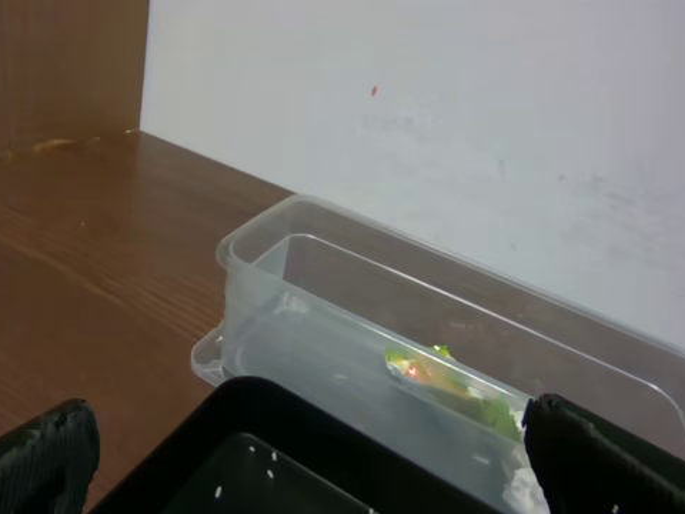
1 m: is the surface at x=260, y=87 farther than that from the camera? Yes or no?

No

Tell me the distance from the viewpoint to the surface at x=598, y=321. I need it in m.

Approximately 0.342 m

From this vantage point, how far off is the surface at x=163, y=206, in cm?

Approximately 52.0 cm

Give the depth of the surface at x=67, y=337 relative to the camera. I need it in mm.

Approximately 317 mm

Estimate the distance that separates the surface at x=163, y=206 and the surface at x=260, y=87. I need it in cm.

Approximately 22.2 cm

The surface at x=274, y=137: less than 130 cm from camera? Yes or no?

Yes

